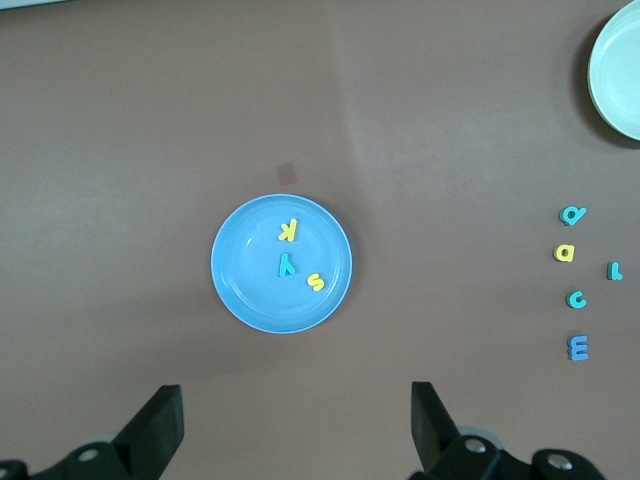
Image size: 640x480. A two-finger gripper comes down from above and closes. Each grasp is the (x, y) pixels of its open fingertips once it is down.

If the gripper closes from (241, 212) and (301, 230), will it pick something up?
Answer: No

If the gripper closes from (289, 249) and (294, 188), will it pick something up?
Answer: Yes

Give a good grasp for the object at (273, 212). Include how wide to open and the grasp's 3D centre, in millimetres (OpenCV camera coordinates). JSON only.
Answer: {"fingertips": [[252, 196], [290, 246]], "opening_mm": 90, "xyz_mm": [-74, -33, 560]}

